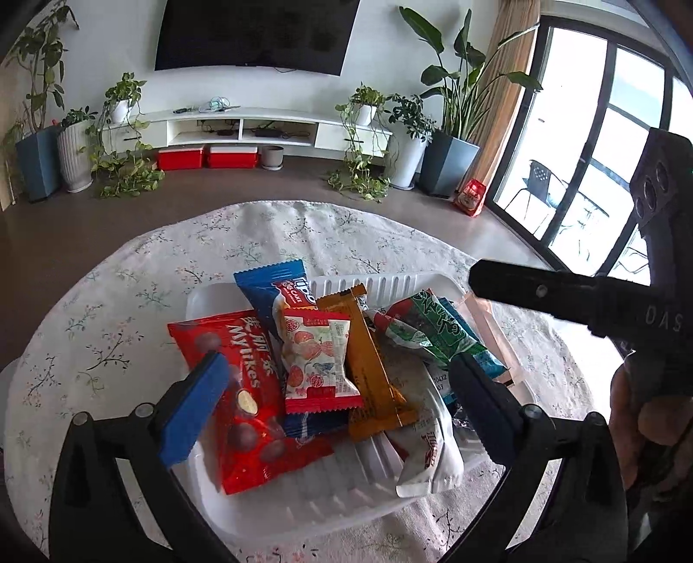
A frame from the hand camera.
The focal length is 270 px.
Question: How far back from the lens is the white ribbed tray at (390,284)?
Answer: 0.266 m from the camera.

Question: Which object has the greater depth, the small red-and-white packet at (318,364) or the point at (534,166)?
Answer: The point at (534,166) is the more distant one.

